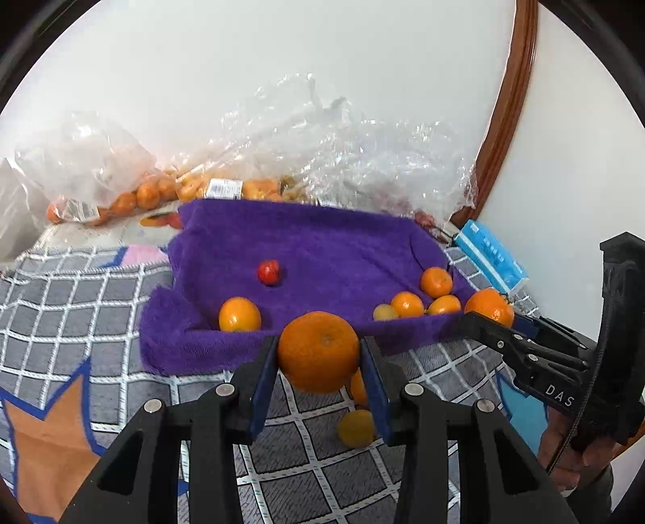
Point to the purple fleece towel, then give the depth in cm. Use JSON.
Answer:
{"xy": [323, 250], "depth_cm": 31.2}

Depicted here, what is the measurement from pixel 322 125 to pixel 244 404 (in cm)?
41.0

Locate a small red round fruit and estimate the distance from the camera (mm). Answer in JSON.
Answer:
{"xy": [269, 272], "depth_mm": 228}

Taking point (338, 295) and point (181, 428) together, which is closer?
point (181, 428)

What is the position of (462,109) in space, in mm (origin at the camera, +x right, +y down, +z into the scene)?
(358, -424, 430)

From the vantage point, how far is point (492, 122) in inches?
18.14

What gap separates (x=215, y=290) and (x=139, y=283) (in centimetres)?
8.5

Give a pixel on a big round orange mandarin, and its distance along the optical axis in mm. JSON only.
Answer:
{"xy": [319, 351], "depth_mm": 102}

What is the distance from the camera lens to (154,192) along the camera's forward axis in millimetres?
293

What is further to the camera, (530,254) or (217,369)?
(530,254)

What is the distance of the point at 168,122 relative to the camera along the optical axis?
296mm

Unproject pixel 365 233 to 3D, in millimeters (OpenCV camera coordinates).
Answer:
(70, -71, 367)

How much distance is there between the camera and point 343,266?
298 mm

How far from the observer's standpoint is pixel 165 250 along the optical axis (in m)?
0.240

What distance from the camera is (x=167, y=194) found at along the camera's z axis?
0.317 meters

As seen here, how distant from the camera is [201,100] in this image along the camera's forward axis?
29.4cm

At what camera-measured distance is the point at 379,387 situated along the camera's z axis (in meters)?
0.080

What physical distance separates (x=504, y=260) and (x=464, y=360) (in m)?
0.234

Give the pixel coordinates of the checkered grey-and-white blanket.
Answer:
(81,306)

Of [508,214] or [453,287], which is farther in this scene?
[508,214]

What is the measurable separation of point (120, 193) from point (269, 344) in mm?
266
